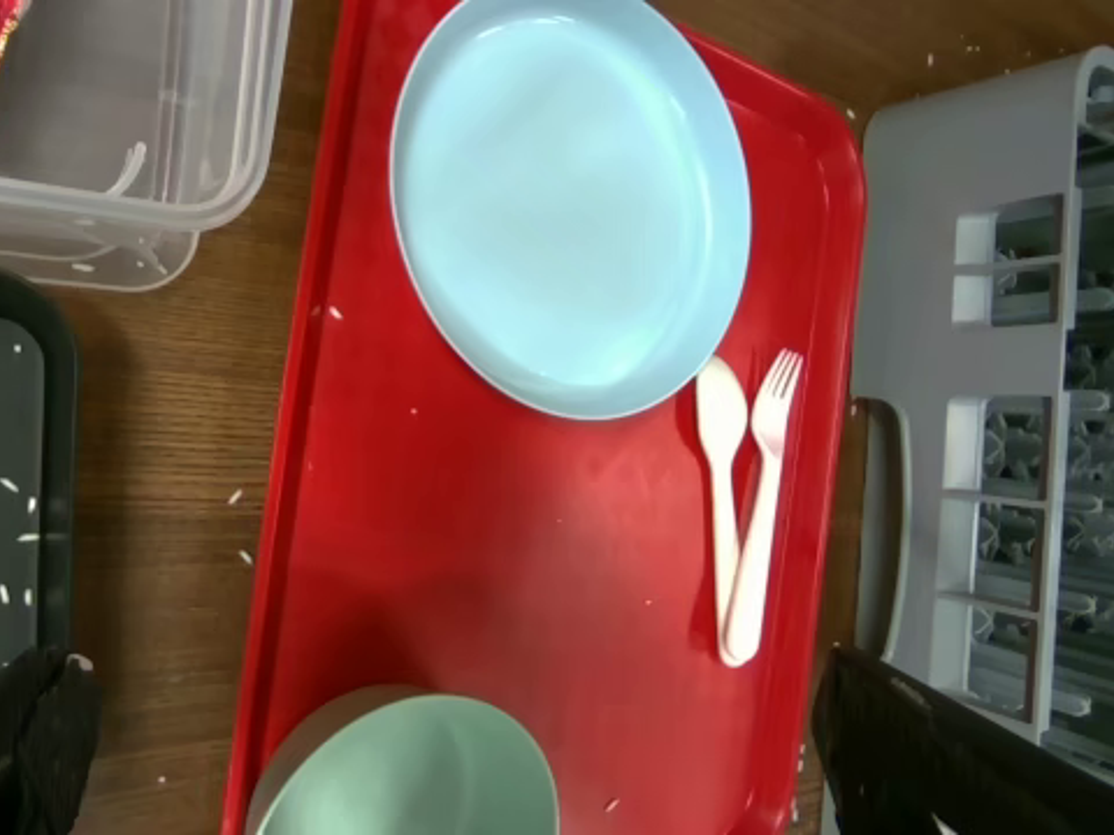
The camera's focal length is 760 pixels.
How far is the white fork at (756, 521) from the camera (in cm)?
38.7
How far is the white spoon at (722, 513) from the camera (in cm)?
38.1
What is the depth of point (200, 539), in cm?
26.9
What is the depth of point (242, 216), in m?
0.273
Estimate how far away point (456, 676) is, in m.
0.315
